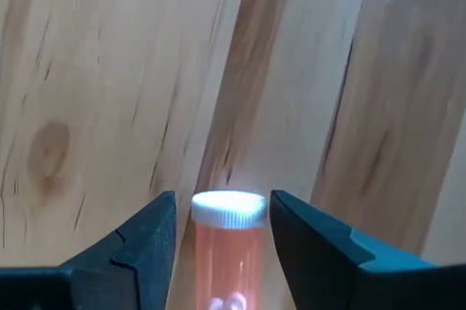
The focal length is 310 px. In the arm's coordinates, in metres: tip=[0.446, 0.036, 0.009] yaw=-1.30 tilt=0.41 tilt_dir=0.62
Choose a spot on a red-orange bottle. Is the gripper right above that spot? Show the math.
Red-orange bottle: pixel (227, 211)
Spot straight below the gripper: (228, 202)
Offset right in the image ~ -0.001 m
Offset up in the image ~ -0.003 m
Image right, in the arm's axes = (cos(yaw), sin(yaw)) = (cos(-1.30), sin(-1.30)) = (0.267, -0.964)
Image up, in the arm's axes = (-sin(yaw), cos(yaw)) = (0.964, 0.267)
Move = offset right * image right + offset up * image up = -0.001 * (0.267, -0.964) + (-0.003) * (0.964, 0.267) = (-0.003, 0.000) m
Target = tip + move = (0.446, 0.036) + (-0.003, 0.000) = (0.443, 0.036) m
Length of the move = sqrt((-0.003)**2 + 0.000**2) = 0.003 m
Lined up (within 0.02 m)? 0.003 < 0.02, so yes
